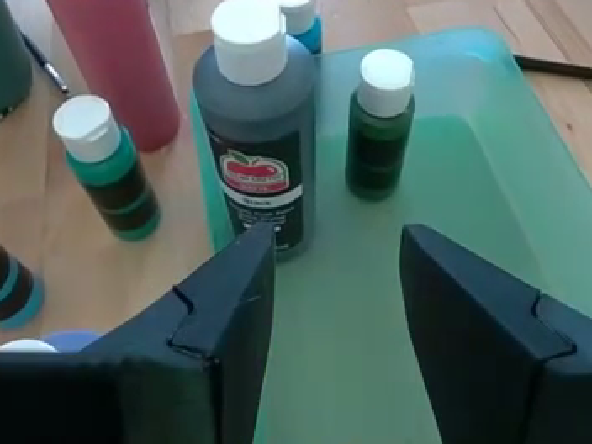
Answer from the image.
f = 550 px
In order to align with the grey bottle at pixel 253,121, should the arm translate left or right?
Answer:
Left
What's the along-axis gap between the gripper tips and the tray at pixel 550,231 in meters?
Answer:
0.187 m
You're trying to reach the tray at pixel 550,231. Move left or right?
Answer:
Right
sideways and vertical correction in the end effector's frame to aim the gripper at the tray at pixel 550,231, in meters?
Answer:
Right 0.145 m and down 0.097 m
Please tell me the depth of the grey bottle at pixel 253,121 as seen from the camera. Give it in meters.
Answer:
0.208 m
